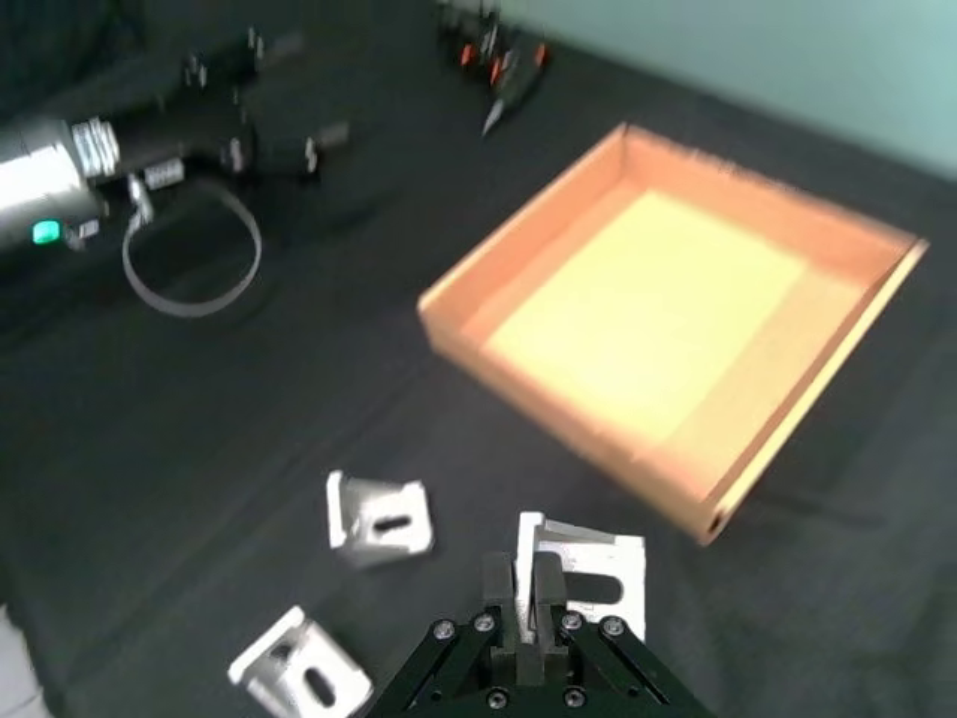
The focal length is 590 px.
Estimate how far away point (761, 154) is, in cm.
43.6
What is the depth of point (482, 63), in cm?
51.7
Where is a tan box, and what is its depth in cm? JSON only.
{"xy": [669, 305], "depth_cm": 36.8}
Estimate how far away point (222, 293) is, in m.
0.43
